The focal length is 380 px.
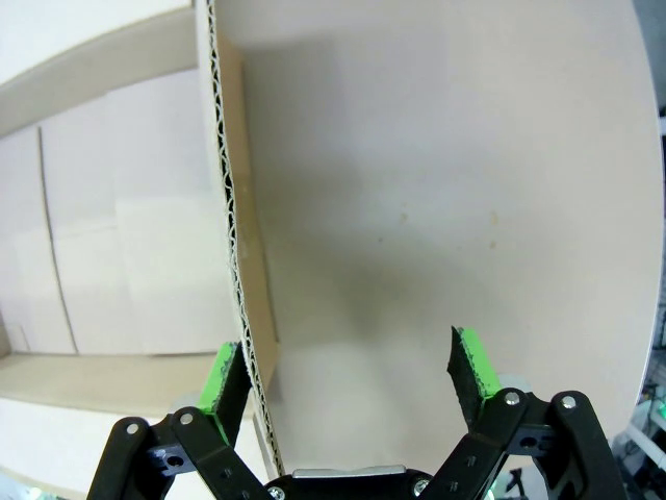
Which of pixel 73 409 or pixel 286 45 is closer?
pixel 73 409

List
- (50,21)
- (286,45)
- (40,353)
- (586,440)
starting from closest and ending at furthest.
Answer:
(586,440) < (50,21) < (286,45) < (40,353)

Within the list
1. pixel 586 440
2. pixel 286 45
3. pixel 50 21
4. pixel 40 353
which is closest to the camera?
pixel 586 440

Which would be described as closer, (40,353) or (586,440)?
(586,440)

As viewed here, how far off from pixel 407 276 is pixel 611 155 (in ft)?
0.76

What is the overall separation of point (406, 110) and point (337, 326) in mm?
185

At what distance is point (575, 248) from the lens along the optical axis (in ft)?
0.99

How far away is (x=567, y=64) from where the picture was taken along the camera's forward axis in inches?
10.62

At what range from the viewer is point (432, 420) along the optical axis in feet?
1.10

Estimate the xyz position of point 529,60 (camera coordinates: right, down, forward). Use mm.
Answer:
(170, -172, 271)

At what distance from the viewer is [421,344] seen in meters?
0.32

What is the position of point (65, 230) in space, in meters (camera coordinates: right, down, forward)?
(-0.256, -0.026, 0.299)

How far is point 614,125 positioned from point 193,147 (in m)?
0.38

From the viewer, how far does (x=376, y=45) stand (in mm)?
273

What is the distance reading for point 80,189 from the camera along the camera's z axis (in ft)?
0.96

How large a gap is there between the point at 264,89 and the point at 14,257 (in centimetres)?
31.8

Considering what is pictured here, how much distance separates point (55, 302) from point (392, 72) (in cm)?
38.4

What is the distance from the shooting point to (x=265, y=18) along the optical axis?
0.27 meters

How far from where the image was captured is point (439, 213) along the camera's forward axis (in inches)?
11.74

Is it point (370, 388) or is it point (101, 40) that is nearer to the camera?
point (101, 40)

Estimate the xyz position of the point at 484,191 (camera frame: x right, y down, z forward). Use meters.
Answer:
(0.124, -0.055, 0.294)

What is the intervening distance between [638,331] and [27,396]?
1.976ft

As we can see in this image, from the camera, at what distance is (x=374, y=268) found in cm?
30.7
